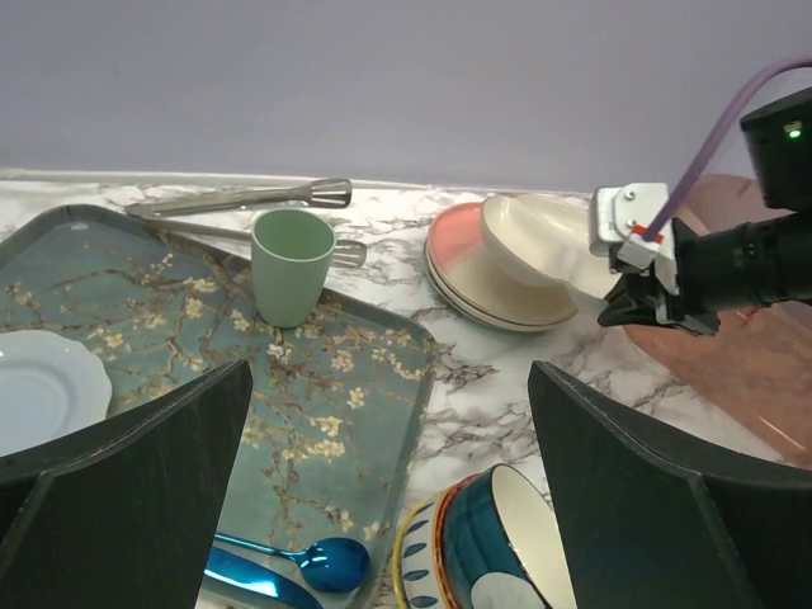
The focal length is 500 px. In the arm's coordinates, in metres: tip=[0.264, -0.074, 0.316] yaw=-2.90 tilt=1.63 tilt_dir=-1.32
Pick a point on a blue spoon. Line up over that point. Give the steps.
Blue spoon: pixel (334, 565)
Spot straight below the gripper: (301, 606)
Error right in the picture ≈ 0.019 m
Error up in the picture ≈ 0.023 m
Picture right, in the arm's axes = (cos(yaw), sin(yaw)) = (cos(-2.90), sin(-2.90)) = (-0.971, -0.239)
Picture up, in the arm's axes = (-sin(yaw), cos(yaw)) = (0.239, -0.971)
Move = error right × picture right + error up × picture up = 0.019 × (-0.971, -0.239) + 0.023 × (0.239, -0.971) = (-0.013, -0.027) m
Target = tip + move = (0.264, -0.074) + (-0.013, -0.027) = (0.251, -0.101) m
Length of the move = √((-0.013)² + (-0.027)²) = 0.030 m
Lined up before the move (within 0.02 m)? 0.030 ≥ 0.02, so no
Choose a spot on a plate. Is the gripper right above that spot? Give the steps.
Plate: pixel (55, 383)
Spot straight below the gripper: (301, 606)
Error right in the picture ≈ -0.224 m
Error up in the picture ≈ 0.147 m
Picture right, in the arm's axes = (cos(yaw), sin(yaw)) = (cos(-2.90), sin(-2.90)) = (-0.971, -0.239)
Picture up, in the arm's axes = (-sin(yaw), cos(yaw)) = (0.239, -0.971)
Move = error right × picture right + error up × picture up = -0.224 × (-0.971, -0.239) + 0.147 × (0.239, -0.971) = (0.253, -0.089) m
Target = tip + move = (0.264, -0.074) + (0.253, -0.089) = (0.517, -0.163) m
Length of the move = √(0.253² + (-0.089)²) = 0.268 m
Lined up (within 0.02 m)? 0.268 ≥ 0.02, so no
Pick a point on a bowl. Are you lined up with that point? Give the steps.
Bowl: pixel (500, 539)
Spot straight below the gripper: (301, 606)
Error right in the picture ≈ 0.099 m
Error up in the picture ≈ 0.009 m
Picture right, in the arm's axes = (cos(yaw), sin(yaw)) = (cos(-2.90), sin(-2.90)) = (-0.971, -0.239)
Picture up, in the arm's axes = (-sin(yaw), cos(yaw)) = (0.239, -0.971)
Move = error right × picture right + error up × picture up = 0.099 × (-0.971, -0.239) + 0.009 × (0.239, -0.971) = (-0.094, -0.032) m
Target = tip + move = (0.264, -0.074) + (-0.094, -0.032) = (0.170, -0.106) m
Length of the move = √((-0.094)² + (-0.032)²) = 0.099 m
Lined up (within 0.02 m)? 0.099 ≥ 0.02, so no
